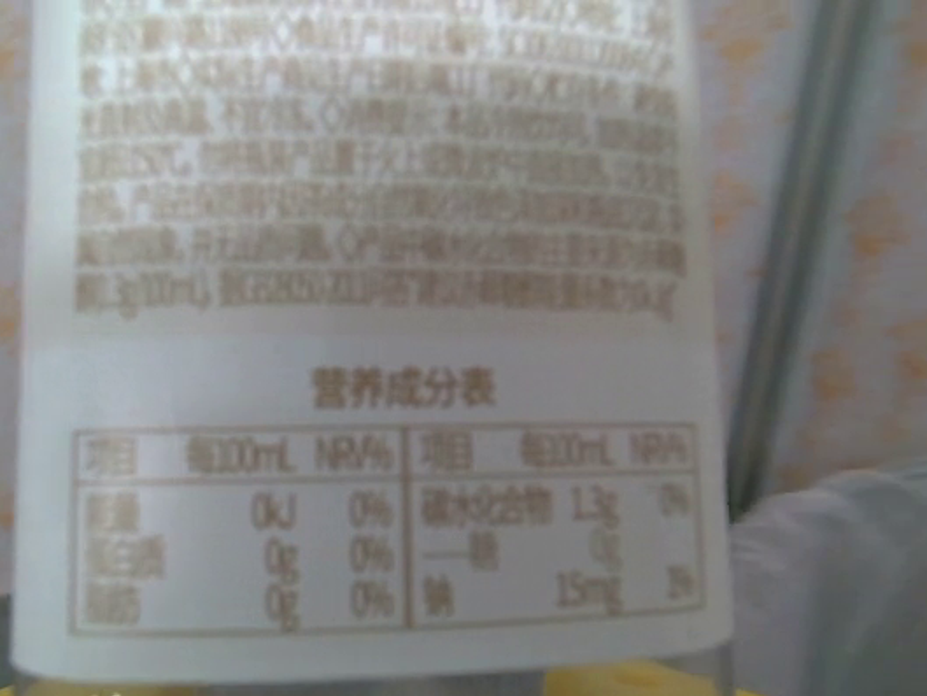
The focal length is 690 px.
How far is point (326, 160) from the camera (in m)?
0.061
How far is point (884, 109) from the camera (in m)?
0.452
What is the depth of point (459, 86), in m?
0.063
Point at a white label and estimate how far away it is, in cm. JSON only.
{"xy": [368, 412], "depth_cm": 5.9}
